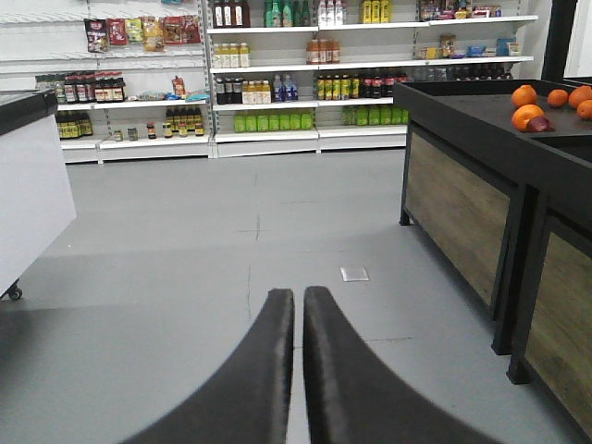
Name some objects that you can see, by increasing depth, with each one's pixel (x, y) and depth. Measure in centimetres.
black produce stand: [511, 210]; 136.3 cm
orange fruit: [521, 117]; 146.1 cm
orange fruit: [585, 107]; 159.3 cm
orange fruit: [582, 93]; 177.1 cm
orange fruit: [524, 94]; 182.5 cm
orange fruit: [557, 98]; 187.2 cm
snack bag: [96, 31]; 385.6 cm
snack bag: [117, 27]; 386.8 cm
snack bag: [133, 28]; 388.0 cm
snack bag: [152, 27]; 388.6 cm
snack bag: [173, 26]; 391.3 cm
white store shelf: [303, 104]; 395.3 cm
snack bag: [191, 34]; 395.4 cm
white store shelf: [306, 134]; 403.4 cm

